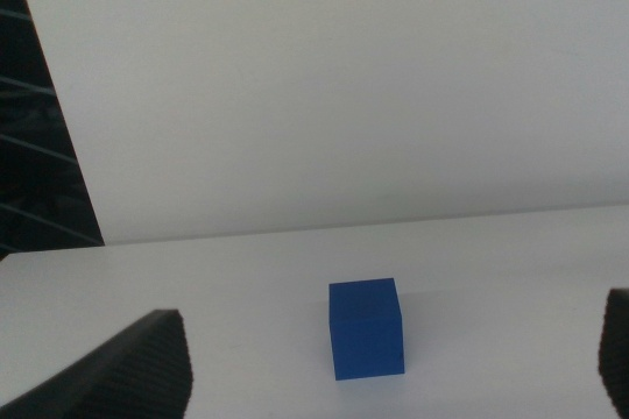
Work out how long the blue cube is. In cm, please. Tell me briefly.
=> Estimated 6.8 cm.
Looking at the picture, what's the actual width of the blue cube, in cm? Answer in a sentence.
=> My estimate is 4.7 cm.
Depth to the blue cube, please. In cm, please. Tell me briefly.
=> Roughly 35.5 cm.
